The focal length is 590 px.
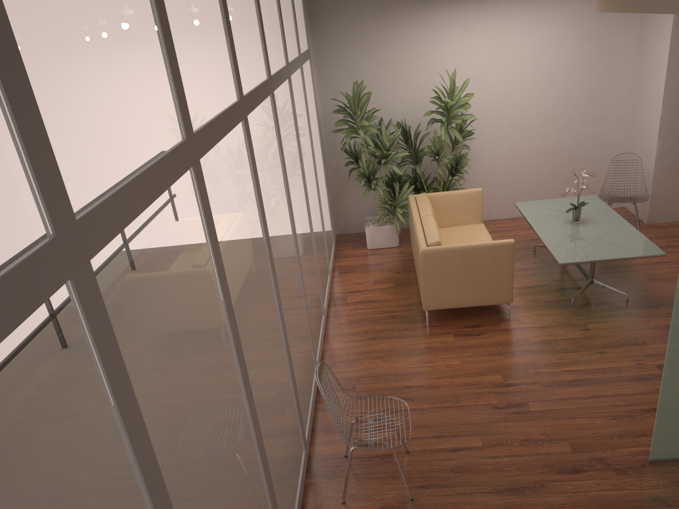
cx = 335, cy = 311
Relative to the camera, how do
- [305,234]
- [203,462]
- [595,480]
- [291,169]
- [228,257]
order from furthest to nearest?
[305,234], [291,169], [595,480], [228,257], [203,462]

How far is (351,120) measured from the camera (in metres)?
6.99

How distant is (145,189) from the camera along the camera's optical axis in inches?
68.3

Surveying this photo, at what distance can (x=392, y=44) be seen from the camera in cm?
719

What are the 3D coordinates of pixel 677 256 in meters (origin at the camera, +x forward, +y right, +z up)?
(6.45, 3.77, 0.61)

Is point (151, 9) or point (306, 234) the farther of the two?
point (306, 234)

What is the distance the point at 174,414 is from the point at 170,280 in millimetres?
429

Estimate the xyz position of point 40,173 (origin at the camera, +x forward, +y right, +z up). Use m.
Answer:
(1.21, -0.61, 0.29)

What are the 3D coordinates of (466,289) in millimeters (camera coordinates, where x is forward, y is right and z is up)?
(5550, 1245, 203)

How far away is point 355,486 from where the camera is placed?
394cm

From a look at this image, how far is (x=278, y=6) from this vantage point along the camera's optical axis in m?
4.66

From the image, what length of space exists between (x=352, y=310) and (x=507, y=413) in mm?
2261

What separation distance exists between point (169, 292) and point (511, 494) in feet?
9.03

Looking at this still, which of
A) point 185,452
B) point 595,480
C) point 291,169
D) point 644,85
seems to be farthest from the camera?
point 644,85

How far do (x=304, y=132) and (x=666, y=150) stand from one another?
4.42 meters

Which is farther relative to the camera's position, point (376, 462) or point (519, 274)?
point (519, 274)

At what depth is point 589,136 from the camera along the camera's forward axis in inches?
298

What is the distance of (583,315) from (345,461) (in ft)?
9.43

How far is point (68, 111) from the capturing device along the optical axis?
53.3 inches

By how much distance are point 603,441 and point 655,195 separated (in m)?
4.43

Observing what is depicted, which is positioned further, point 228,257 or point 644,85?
point 644,85

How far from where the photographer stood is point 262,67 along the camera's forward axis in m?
3.77

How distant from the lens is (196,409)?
2.03 metres
